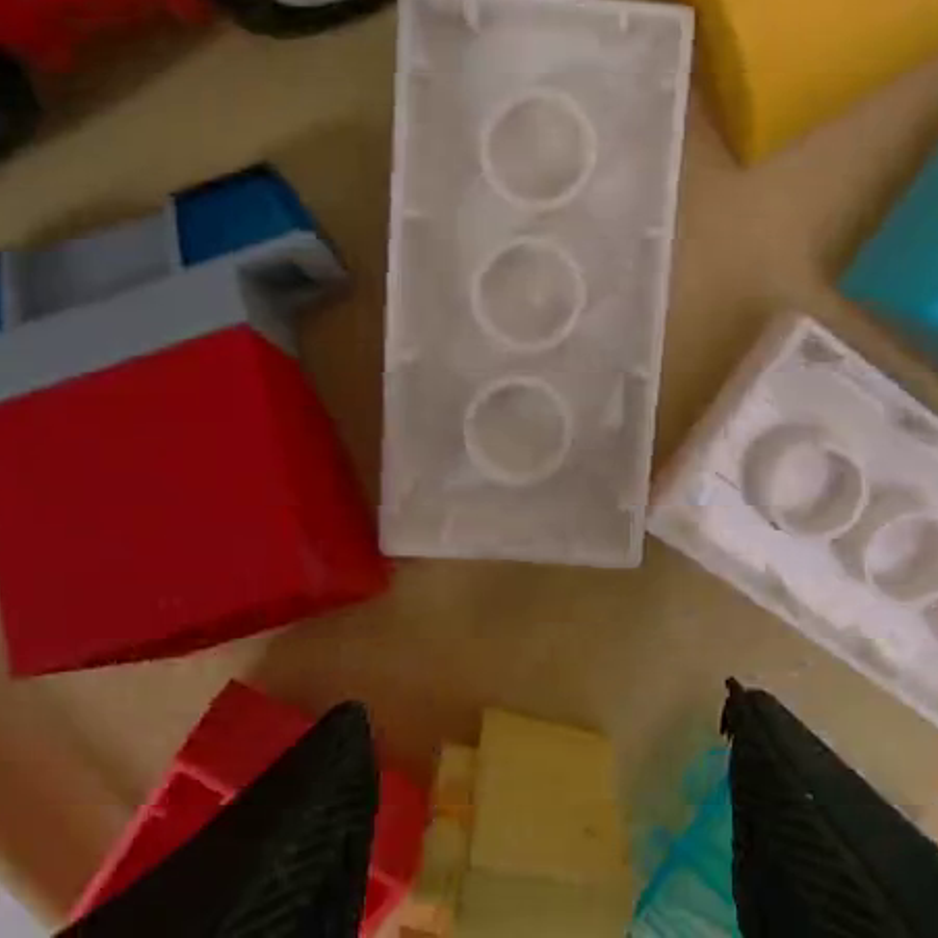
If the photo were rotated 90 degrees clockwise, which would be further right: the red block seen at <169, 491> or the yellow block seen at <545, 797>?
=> the red block
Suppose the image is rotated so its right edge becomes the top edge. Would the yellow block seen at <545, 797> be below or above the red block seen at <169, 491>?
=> above
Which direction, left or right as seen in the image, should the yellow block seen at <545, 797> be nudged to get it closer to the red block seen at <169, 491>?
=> left
